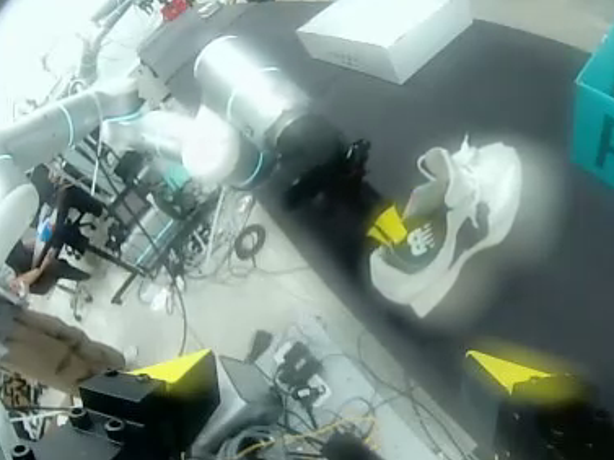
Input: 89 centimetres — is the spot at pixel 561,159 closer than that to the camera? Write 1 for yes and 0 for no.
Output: 1
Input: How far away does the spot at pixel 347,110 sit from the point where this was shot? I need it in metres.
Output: around 0.721 metres
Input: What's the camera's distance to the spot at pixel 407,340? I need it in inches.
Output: around 17.1 inches
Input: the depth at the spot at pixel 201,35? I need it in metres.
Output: around 1.840 metres
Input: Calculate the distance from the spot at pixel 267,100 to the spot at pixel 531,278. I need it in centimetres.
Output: around 41.1 centimetres
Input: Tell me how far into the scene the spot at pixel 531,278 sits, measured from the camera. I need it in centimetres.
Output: around 37.9 centimetres
